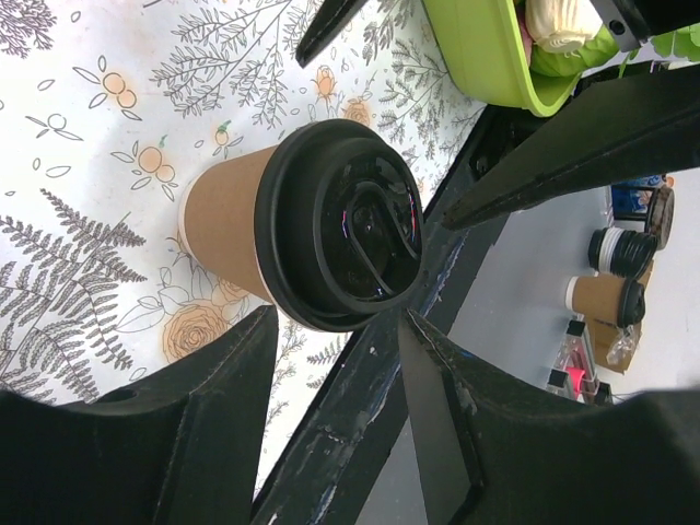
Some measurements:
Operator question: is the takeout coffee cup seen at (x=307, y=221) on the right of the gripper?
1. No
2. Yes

1

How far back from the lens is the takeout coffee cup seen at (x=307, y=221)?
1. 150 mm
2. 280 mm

1

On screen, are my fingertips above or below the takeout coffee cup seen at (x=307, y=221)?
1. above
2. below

2

